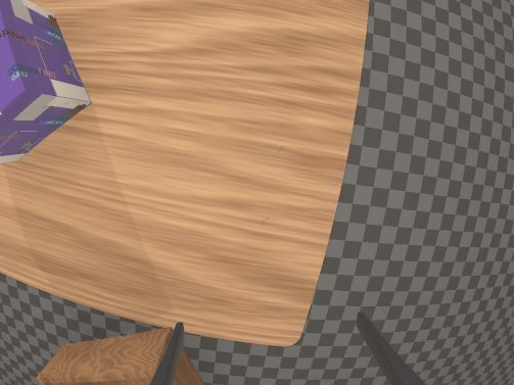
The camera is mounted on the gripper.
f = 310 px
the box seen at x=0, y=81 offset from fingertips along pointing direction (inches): 0.4
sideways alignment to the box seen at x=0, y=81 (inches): left by 4.4
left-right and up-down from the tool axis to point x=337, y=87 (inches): right by 1.6 / up by 3.7
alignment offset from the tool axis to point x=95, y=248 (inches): left by 3.9 / up by 0.0
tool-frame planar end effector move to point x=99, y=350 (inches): left by 4.1 / down by 2.7
